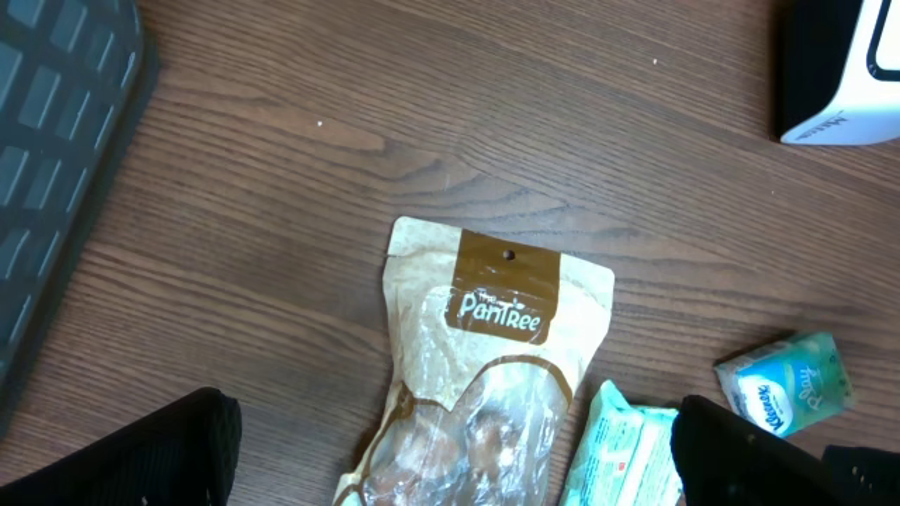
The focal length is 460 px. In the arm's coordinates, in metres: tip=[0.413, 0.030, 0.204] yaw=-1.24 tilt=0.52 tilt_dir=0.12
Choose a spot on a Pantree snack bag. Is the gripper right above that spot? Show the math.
Pantree snack bag: pixel (501, 304)
Where the gripper would land: (414, 324)
Gap right in the image ≈ 0.054 m
Gap up in the image ≈ 0.012 m
Image right, in the arm's axes = (cos(yaw), sin(yaw)) = (cos(-1.24), sin(-1.24)) = (0.325, -0.946)
Image up, in the arm's axes = (-sin(yaw), cos(yaw)) = (0.946, 0.325)
Move = gap right × image right + gap up × image up = 0.054 × (0.325, -0.946) + 0.012 × (0.946, 0.325) = (0.029, -0.047) m
Goal = tip + move = (0.413, 0.030) + (0.029, -0.047) = (0.442, -0.017) m
Length of the move = √(0.029² + (-0.047)²) = 0.055 m
Lined up (within 0.02 m)? 0.055 ≥ 0.02, so no
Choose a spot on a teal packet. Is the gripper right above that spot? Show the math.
Teal packet: pixel (785, 381)
Where the gripper would land: (414, 324)
Gap right in the image ≈ 0.243 m
Gap up in the image ≈ -0.039 m
Image right, in the arm's axes = (cos(yaw), sin(yaw)) = (cos(-1.24), sin(-1.24)) = (0.325, -0.946)
Image up, in the arm's axes = (-sin(yaw), cos(yaw)) = (0.946, 0.325)
Move = gap right × image right + gap up × image up = 0.243 × (0.325, -0.946) + (-0.039) × (0.946, 0.325) = (0.042, -0.243) m
Goal = tip + move = (0.413, 0.030) + (0.042, -0.243) = (0.455, -0.213) m
Length of the move = √(0.042² + (-0.243)²) = 0.247 m
Lined up (within 0.02 m)? 0.247 ≥ 0.02, so no
